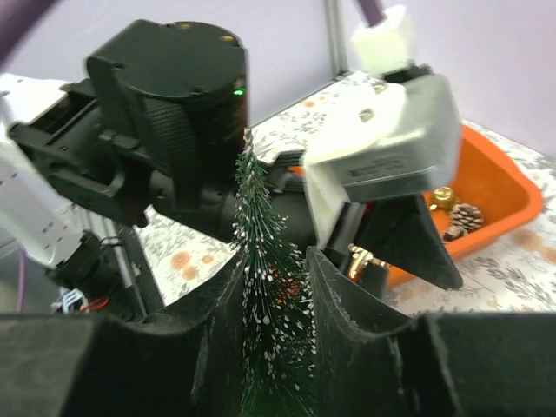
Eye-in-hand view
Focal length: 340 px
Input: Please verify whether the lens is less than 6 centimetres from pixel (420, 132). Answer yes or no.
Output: No
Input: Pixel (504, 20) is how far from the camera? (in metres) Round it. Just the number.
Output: 0.54
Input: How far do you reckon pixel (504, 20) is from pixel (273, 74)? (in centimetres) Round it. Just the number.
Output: 52
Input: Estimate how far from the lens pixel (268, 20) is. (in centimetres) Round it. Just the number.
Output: 81
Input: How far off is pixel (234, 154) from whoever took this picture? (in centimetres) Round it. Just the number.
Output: 17
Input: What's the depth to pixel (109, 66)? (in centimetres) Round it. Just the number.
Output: 14
